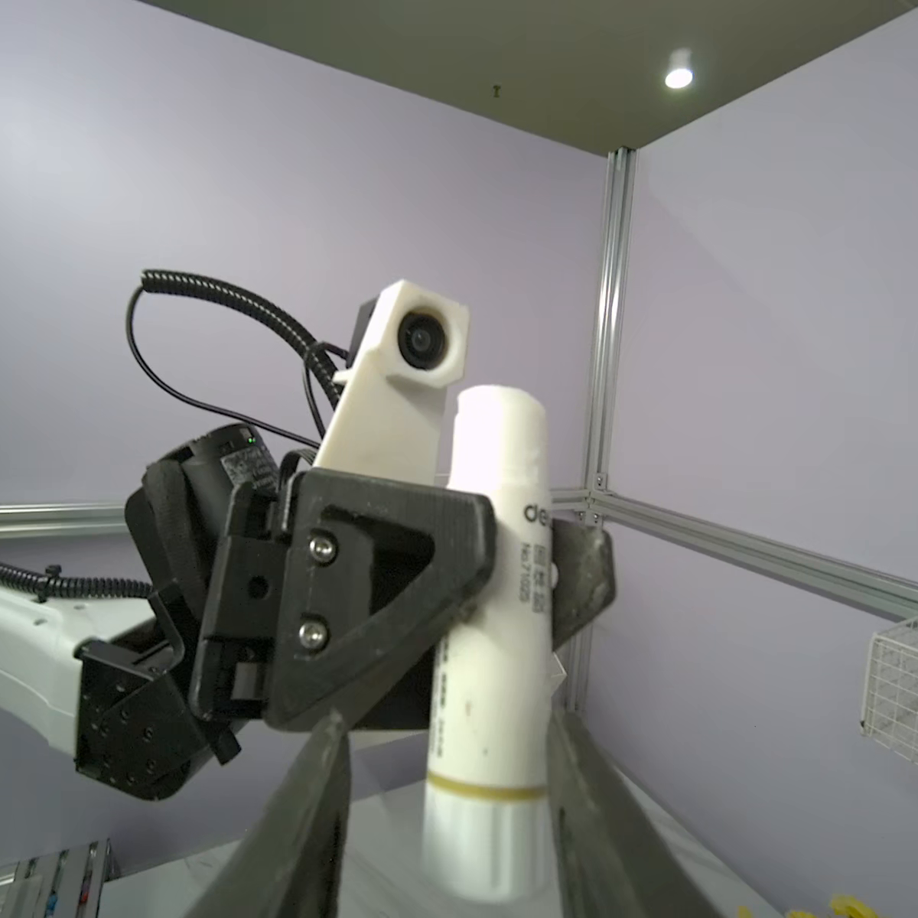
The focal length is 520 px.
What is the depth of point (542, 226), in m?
0.827
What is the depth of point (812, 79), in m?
0.596
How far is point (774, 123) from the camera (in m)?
0.636
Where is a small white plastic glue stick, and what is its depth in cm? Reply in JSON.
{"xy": [486, 814], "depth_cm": 9.3}
